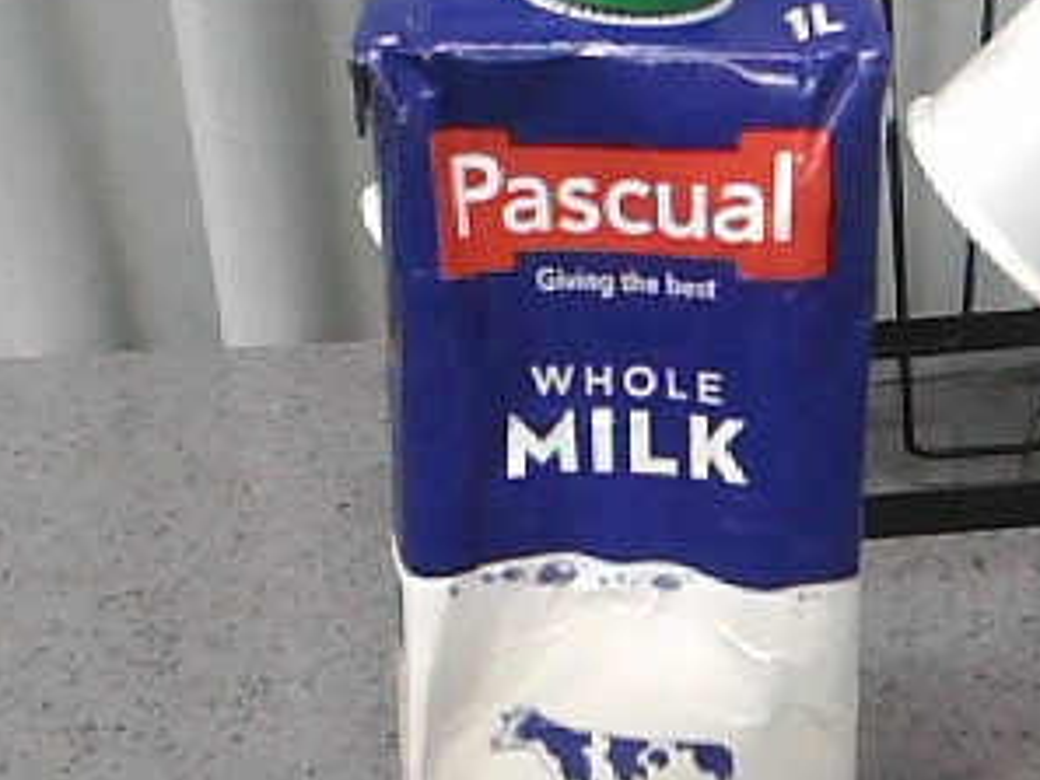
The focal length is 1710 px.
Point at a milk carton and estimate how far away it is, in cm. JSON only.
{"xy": [621, 68], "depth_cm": 22.4}
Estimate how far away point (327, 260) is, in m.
0.652
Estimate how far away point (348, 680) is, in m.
0.442
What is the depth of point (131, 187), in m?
0.644
